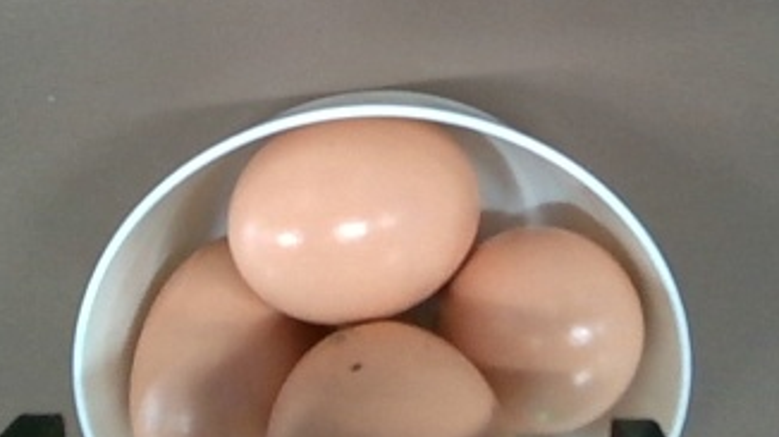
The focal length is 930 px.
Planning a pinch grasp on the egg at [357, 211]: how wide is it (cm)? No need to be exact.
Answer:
5
